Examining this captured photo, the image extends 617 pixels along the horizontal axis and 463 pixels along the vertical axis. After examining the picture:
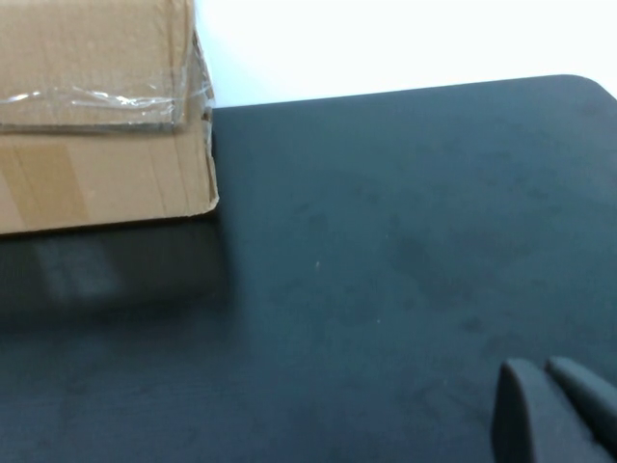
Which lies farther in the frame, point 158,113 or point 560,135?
point 560,135

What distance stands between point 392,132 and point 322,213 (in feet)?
0.470

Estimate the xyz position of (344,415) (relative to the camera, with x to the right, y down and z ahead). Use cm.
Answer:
(2.2, 10.0, 34.3)

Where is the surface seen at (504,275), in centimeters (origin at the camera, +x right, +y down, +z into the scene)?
(14.4, 2.3, 42.7)

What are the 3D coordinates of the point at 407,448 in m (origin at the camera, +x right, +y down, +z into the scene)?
(0.056, 0.113, 0.327)

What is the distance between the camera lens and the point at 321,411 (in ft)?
1.133

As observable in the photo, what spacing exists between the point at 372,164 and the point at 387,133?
5.5 cm

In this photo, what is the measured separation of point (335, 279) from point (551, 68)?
0.406 m

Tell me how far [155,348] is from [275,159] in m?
0.225

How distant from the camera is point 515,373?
10.7 cm

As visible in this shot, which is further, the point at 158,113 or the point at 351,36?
the point at 351,36

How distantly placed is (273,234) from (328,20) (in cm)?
25.1

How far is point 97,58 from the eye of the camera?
0.368 m

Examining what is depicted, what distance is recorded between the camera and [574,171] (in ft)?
1.722

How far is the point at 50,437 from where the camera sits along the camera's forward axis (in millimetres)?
337

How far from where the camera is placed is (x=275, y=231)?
0.465 m

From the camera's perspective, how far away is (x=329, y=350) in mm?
378

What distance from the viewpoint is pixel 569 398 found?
9.7cm

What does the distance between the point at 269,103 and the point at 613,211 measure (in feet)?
1.117

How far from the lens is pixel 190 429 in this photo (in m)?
0.338

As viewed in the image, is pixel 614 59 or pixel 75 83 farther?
pixel 614 59
